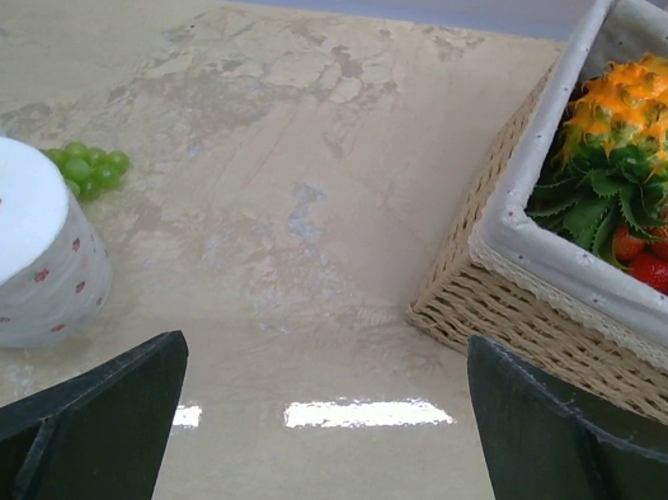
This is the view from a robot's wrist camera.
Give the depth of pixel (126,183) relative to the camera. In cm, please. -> about 44.1 cm
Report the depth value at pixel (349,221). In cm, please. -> about 45.7 cm
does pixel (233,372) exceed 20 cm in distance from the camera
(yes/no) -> yes
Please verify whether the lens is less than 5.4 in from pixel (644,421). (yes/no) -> yes
